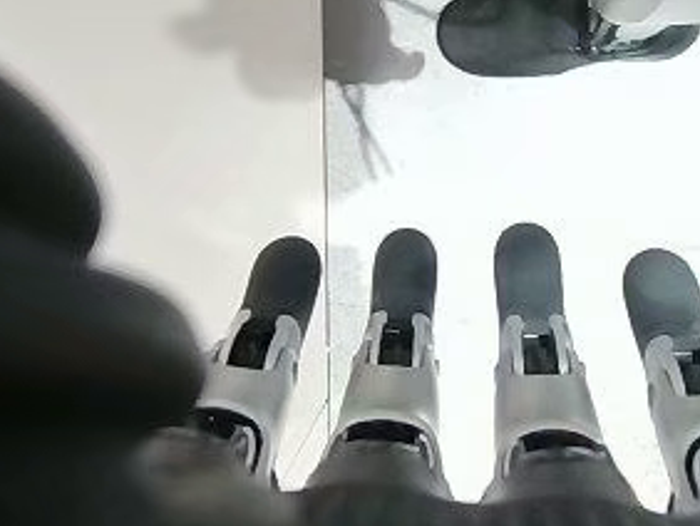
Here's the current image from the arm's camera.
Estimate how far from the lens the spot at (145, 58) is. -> Roughly 10.4 in.
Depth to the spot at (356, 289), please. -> Roughly 22.6 in.
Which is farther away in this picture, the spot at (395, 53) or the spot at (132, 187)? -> The spot at (395, 53).
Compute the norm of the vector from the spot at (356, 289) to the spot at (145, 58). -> Roughly 13.1 in.
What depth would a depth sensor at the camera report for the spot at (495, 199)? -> Roughly 21.4 in.
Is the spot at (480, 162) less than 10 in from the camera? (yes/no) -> No.
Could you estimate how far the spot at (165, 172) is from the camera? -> Roughly 11.3 in.
